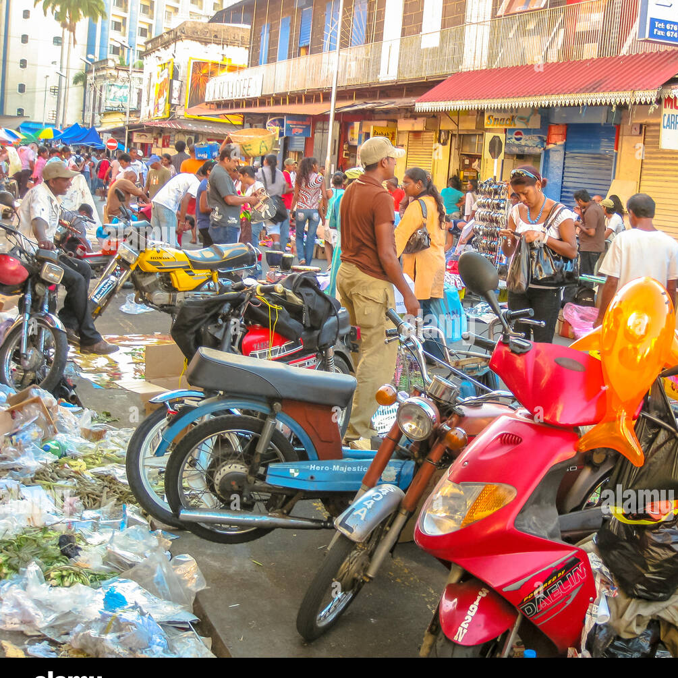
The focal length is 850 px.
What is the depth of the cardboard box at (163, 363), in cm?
646.9
